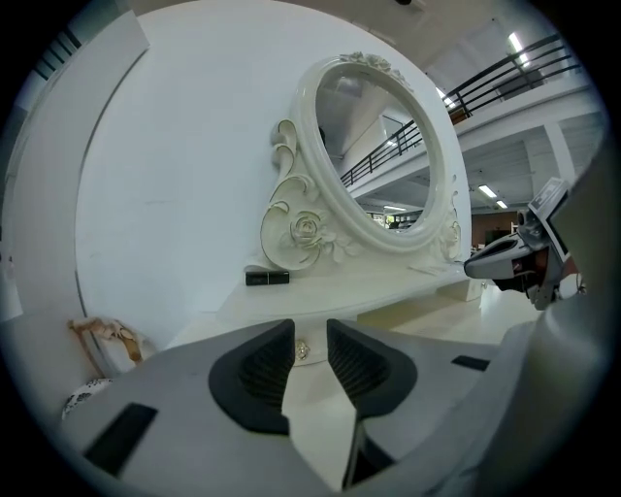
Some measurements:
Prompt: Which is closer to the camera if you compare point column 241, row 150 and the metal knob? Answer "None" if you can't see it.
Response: the metal knob

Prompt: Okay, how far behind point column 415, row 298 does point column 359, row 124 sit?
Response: 77.7 inches

